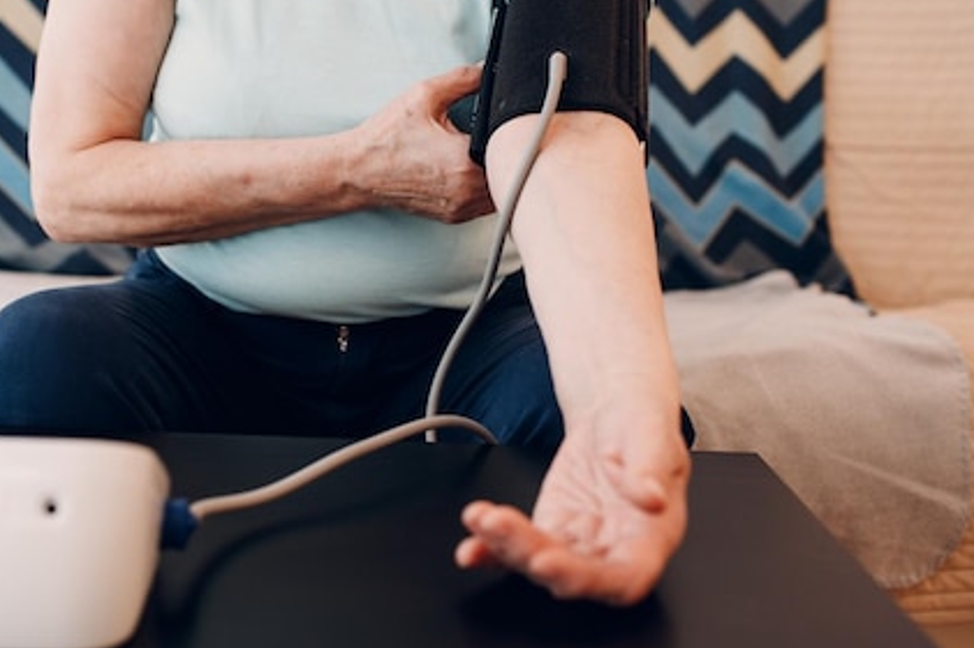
Find the depth of the black blood pressure cuff. Answer in metres. Leave out the unit. Answer: 1.32
Range to the navy blue pant? Answer in metres. Leave out the unit. Answer: 1.55
Does pixel 748,186 appear deeper in the image than pixel 431,632? Answer yes or no. Answer: Yes
Say the depth of pixel 845,112. Answer in metres. Leave out the unit. Answer: 2.34
Let me check the distance from the navy blue pant at 248,369 to the black blood pressure cuff at 579,35. Answer in metres. Leave out the unit. Answer: 0.40
